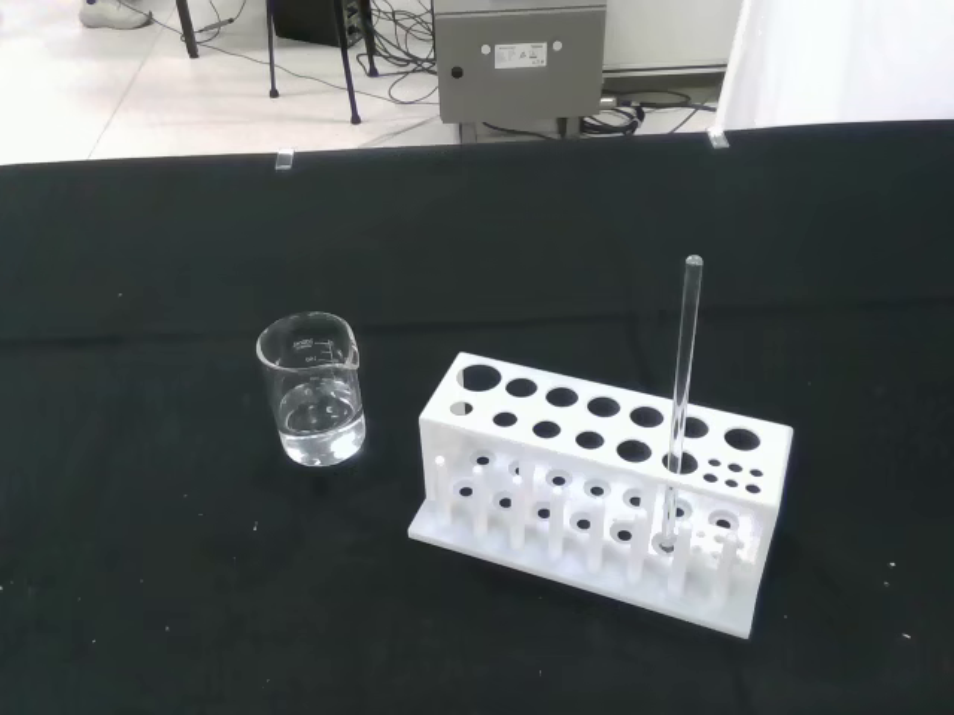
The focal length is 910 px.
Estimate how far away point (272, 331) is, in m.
0.653
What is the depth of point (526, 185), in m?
0.992
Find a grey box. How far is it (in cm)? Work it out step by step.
Location: (522, 61)
Opposite edges: (438, 61), (601, 61)
Size in pixels = 601 - 438 = 163 px
Physical size ≈ 44.8 cm
Depth = focal length × physical size / size in pixels = 910 × 44.8 / 163 = 250.1 cm
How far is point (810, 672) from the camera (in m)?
0.545
